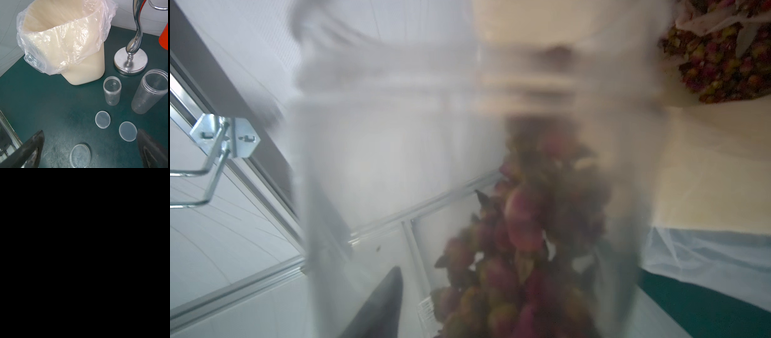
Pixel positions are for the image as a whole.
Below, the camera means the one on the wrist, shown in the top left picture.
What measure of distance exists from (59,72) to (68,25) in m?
0.12

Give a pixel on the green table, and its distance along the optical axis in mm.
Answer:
(53, 101), 437 mm

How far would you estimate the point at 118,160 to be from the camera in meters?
0.29

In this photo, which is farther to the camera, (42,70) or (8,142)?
(8,142)

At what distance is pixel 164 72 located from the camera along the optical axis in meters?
0.20

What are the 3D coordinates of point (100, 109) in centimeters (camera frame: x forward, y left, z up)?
(36.9, -6.8, -9.3)

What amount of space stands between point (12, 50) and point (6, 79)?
0.18m

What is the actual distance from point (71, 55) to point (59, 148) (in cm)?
30.3

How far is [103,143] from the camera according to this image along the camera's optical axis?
31.6 centimetres

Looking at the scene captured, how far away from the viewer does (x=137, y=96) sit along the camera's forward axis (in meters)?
0.27

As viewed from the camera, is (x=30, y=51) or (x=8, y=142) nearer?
(x=30, y=51)

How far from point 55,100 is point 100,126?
0.733 ft

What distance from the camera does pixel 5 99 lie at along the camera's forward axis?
509 mm

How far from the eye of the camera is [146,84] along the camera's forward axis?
0.21m

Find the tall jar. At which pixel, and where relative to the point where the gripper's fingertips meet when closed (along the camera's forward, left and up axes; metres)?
(151,91), offset (0.107, -0.145, 0.032)

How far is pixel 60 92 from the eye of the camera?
1.474ft

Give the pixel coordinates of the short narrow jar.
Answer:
(112, 90)

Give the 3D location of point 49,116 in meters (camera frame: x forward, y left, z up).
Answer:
(0.407, 0.143, -0.128)

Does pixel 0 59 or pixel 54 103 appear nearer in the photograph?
pixel 54 103

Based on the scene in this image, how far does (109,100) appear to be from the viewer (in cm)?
32.4
